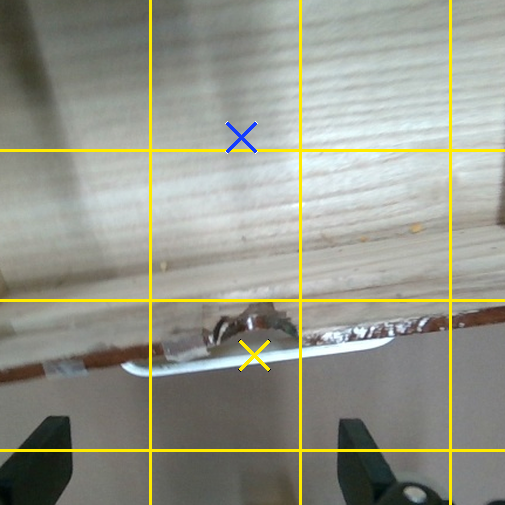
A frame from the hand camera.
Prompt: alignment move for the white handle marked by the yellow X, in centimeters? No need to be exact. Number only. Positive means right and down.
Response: (2, -1)

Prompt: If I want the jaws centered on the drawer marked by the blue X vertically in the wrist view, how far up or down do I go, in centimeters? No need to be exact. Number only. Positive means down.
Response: -13

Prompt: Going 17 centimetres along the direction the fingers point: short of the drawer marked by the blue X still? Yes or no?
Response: No.

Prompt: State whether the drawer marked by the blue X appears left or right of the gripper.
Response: right

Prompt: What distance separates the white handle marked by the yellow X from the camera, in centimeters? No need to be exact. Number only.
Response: 26

